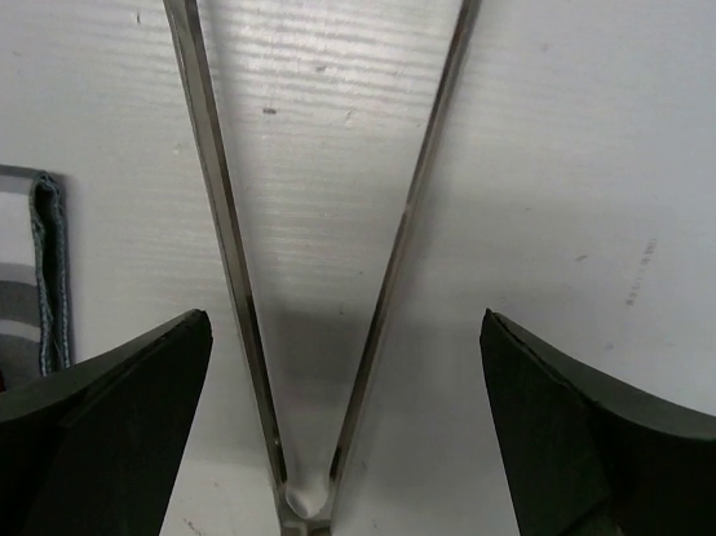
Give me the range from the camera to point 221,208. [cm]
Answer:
17.6cm
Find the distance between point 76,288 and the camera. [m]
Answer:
0.185m
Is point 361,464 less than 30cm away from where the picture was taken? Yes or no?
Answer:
Yes
